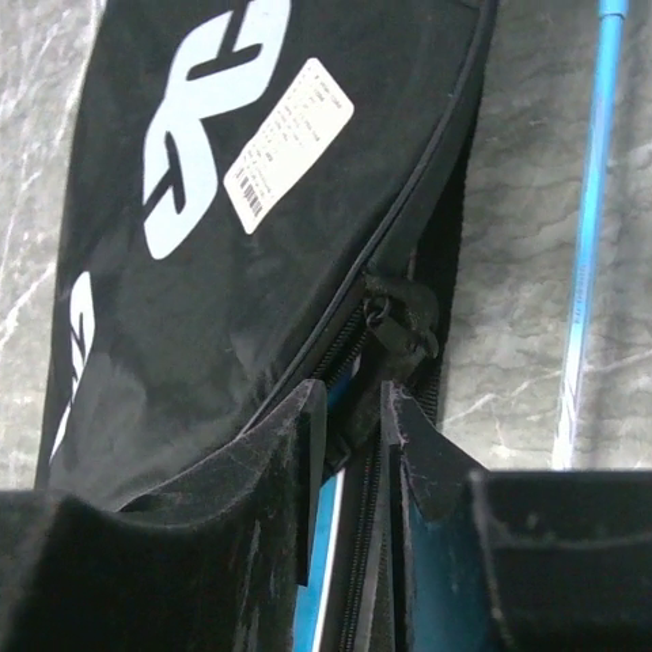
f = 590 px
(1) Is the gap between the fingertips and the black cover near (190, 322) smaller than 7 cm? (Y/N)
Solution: N.
